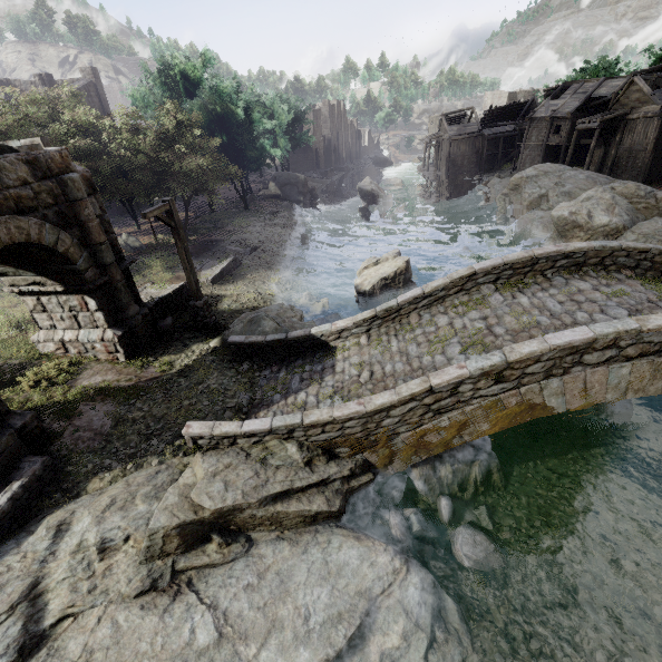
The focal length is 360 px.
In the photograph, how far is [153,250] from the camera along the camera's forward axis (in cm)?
2293

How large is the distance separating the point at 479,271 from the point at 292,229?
23470 mm

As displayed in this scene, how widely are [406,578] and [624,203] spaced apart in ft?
89.0

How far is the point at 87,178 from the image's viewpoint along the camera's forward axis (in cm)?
1053

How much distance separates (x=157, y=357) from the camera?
12093mm

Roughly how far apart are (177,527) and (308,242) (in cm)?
2395

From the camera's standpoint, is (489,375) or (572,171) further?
(572,171)

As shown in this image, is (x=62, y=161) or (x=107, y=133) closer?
(x=62, y=161)

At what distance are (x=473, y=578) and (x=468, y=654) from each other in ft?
4.41

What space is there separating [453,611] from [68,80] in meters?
52.9

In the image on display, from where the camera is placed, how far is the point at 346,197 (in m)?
54.1

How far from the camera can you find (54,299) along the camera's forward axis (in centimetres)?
1086

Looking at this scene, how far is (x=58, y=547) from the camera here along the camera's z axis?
6.52 meters

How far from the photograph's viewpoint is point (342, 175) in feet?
242

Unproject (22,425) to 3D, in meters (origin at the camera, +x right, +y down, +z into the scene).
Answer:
(-7.14, 2.19, 8.08)

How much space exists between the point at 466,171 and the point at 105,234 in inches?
2440

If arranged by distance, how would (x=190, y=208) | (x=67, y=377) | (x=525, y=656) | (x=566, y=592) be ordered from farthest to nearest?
(x=190, y=208) → (x=67, y=377) → (x=566, y=592) → (x=525, y=656)

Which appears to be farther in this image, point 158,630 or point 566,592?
point 566,592

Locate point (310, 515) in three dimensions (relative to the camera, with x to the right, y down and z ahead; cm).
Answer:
(-42, 369, 701)

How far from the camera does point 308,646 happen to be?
5716 mm

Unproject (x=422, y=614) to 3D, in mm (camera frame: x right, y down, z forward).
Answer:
(1664, 5156, 6357)

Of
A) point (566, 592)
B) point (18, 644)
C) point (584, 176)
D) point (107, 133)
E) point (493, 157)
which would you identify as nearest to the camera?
point (18, 644)

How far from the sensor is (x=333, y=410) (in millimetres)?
7712
